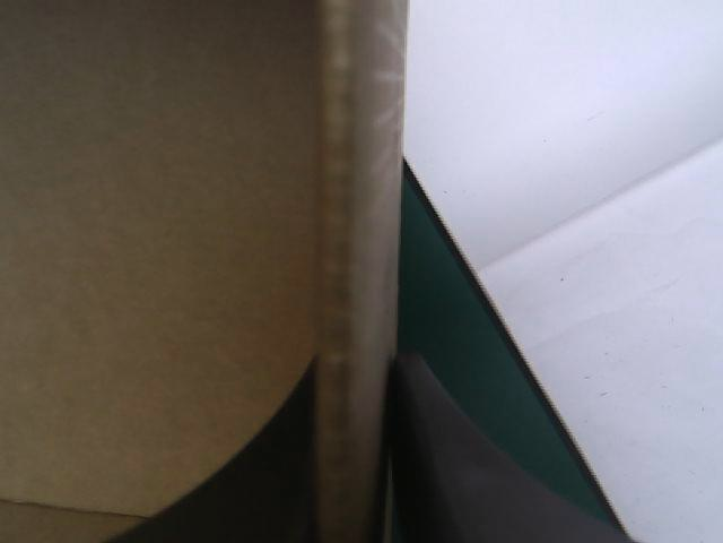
Taking point (88, 152) as the reference, point (482, 53) is farther away by 71 mm.
The camera sees point (255, 293) at a depth of 161 mm.
For point (26, 252) versus point (303, 453), the deeper object is point (26, 252).
Seen from the camera, point (173, 49) lies at a depth of 147 mm.
The range from the camera to point (252, 372) is 166 mm.
